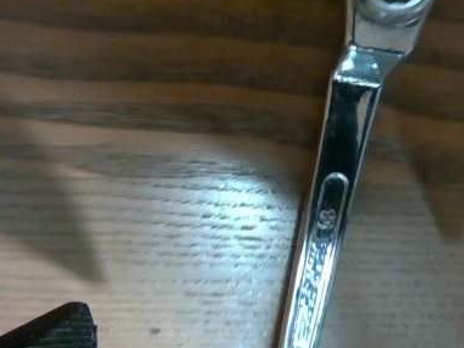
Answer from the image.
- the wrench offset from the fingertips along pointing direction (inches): 0.2
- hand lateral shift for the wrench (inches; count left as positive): -0.7
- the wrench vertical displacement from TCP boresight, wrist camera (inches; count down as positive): -2.7
